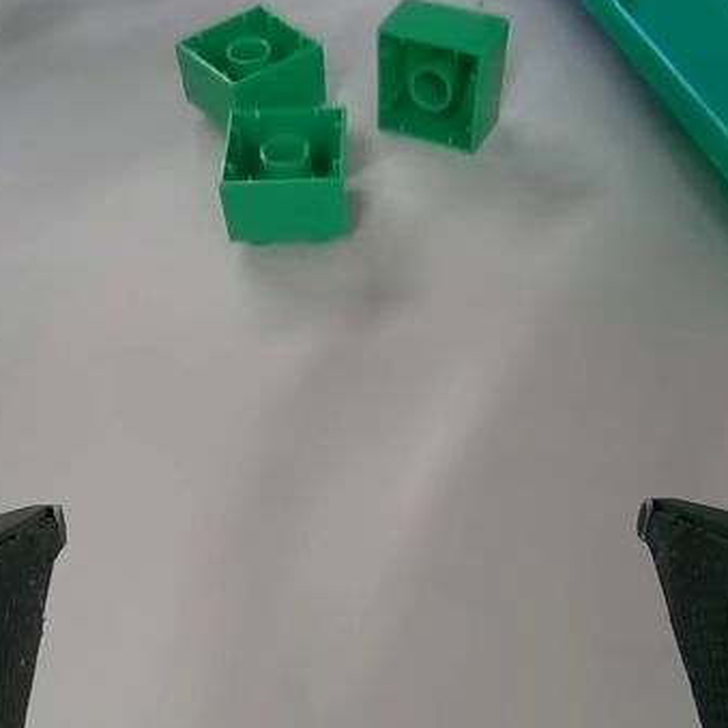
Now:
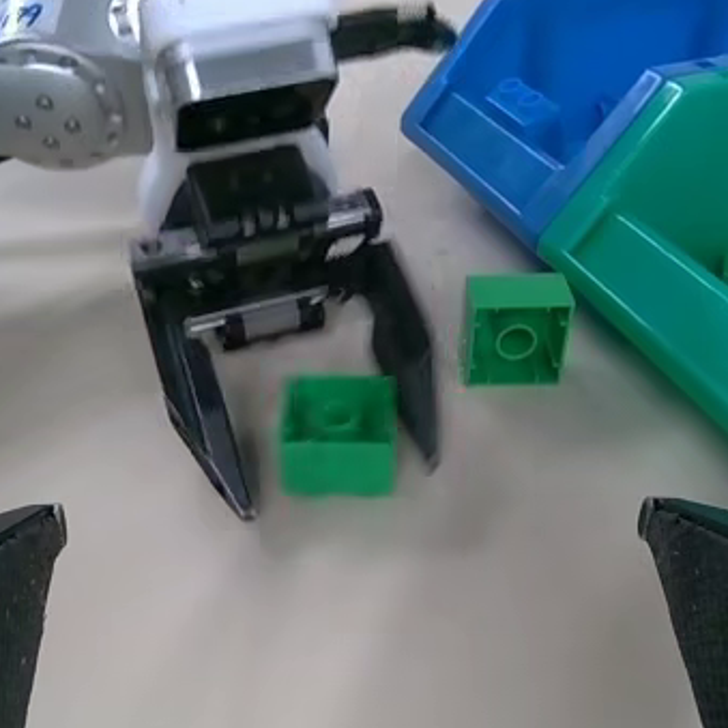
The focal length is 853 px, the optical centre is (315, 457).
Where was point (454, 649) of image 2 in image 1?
[418, 456]
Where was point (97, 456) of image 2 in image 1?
[69, 232]
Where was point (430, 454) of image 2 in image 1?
moved
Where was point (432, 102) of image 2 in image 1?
out of view
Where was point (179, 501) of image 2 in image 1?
[149, 284]
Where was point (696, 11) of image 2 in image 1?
out of view
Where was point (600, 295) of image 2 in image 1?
[646, 54]
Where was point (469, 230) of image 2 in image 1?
out of view
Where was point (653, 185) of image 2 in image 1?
out of view
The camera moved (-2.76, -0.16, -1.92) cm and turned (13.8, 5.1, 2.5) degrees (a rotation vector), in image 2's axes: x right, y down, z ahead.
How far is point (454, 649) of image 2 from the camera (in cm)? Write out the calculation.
Match in image 1: (418, 456)
Lens distortion: small
With the camera's turn undone = (418, 456) rotated by (-13.8, -5.1, -2.5) degrees = (348, 662)
Shift in x = 348 - 454 = -106 px
Pixels from centre = 348 - 315 = 33 px
Depth = (focal length · move right - pixels from centre · move ahead) / shift = (853 · (-2.76) - 33 · (-1.92)) / (-106) = (-2354.28 - (-63.36)) / (-106) = -2290.92 / (-106) = 21.6 cm
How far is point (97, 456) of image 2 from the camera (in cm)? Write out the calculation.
Match in image 1: (69, 232)
Lens distortion: small
With the camera's turn undone = (69, 232) rotated by (-13.8, -5.1, -2.5) degrees = (-12, 451)
Shift in x = -12 - 97 = -109 px
Pixels from centre = -12 - 315 = -327 px
Depth = (focal length · move right - pixels from centre · move ahead) / shift = (853 · (-2.76) - (-327) · (-1.92)) / (-109) = (-2354.28 - 627.84) / (-109) = -2982.12 / (-109) = 27.4 cm
